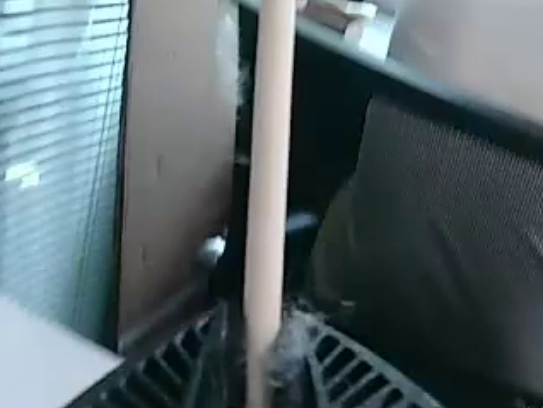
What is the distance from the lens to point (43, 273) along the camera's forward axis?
1.151 meters

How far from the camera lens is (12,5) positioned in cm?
94.1

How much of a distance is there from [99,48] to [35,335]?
1.949ft

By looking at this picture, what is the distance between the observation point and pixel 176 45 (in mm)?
1074

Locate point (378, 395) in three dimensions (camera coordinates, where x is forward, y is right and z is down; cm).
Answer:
(10.6, 1.5, 2.6)

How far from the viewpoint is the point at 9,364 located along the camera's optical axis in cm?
54.2

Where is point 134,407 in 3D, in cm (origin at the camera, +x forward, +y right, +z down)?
(10.5, -1.8, 2.7)

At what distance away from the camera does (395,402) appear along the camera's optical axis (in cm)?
10.6

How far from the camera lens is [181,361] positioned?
11.7 cm

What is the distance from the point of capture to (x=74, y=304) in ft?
4.042

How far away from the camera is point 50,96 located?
3.392ft

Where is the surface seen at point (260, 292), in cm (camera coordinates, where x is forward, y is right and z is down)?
(13.3, -0.2, 1.5)

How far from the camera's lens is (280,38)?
0.138 meters

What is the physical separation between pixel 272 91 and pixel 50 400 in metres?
0.436
